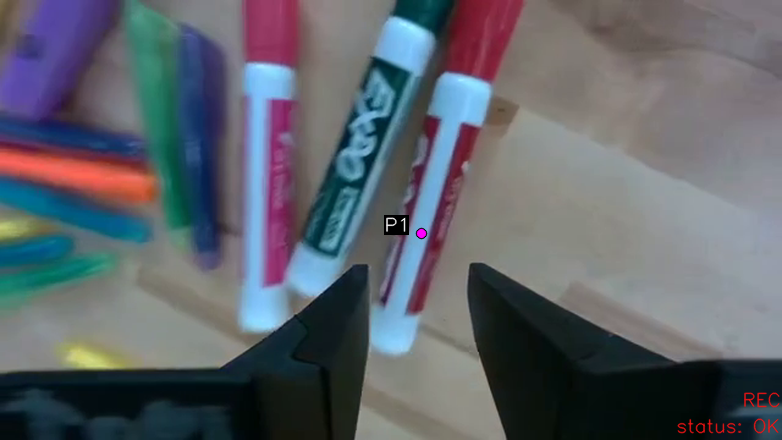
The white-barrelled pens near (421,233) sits 0.028 metres from the gripper's fingertips.
